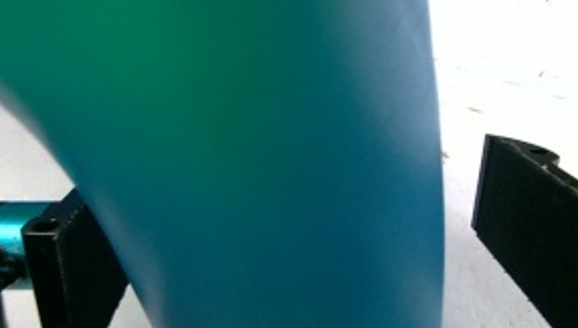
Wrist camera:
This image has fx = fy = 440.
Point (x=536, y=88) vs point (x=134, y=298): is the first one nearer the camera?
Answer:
No.
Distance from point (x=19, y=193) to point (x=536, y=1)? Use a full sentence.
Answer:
The distance of point (x=536, y=1) from point (x=19, y=193) is about 30.6 centimetres.
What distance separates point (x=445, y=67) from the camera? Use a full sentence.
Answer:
The estimated depth of point (x=445, y=67) from the camera is 22.6 centimetres.
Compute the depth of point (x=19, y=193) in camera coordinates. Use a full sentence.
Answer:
The distance between the camera and point (x=19, y=193) comes out to 22.8 centimetres.
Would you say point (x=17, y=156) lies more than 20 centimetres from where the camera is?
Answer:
Yes.
